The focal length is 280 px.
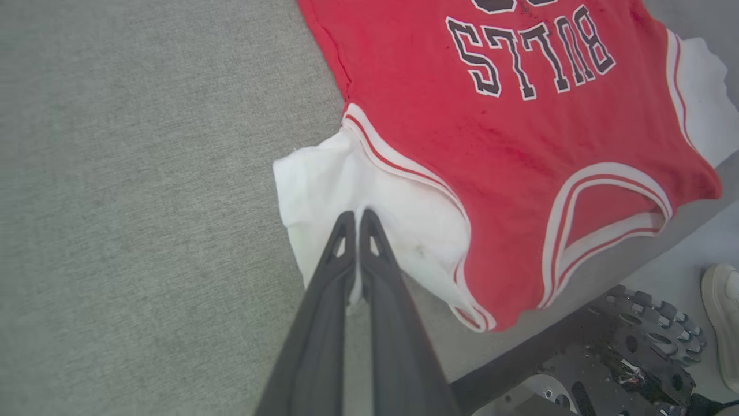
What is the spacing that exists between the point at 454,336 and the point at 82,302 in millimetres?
212

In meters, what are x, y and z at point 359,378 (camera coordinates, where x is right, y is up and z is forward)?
(-0.006, -0.107, 0.166)

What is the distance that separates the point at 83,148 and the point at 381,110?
0.584 feet

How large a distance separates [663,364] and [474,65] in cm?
55.0

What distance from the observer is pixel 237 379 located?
151 mm

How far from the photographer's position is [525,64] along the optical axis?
219 millimetres

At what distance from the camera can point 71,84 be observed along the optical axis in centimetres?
16.2

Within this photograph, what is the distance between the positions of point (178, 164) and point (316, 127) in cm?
8.4

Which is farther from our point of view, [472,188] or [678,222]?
[678,222]

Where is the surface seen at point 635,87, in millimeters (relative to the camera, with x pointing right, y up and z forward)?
(240, 100, 243)

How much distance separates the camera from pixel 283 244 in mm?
165

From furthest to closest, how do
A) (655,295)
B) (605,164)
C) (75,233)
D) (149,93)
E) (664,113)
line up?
(655,295) > (664,113) > (605,164) > (149,93) > (75,233)

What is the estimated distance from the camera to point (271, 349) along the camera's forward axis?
156 mm

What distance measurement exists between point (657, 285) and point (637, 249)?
319 millimetres

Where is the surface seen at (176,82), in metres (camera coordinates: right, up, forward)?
(-0.120, 0.073, 0.172)

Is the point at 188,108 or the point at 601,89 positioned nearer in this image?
the point at 188,108

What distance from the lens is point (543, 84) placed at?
218 mm

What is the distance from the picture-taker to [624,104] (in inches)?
9.29

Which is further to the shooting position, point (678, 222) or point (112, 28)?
point (678, 222)

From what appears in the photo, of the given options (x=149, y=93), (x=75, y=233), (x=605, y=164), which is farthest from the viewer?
(x=605, y=164)

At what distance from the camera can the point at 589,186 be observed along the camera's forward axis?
21.1 centimetres

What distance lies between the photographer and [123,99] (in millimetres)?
164

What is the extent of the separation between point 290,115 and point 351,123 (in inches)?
1.57
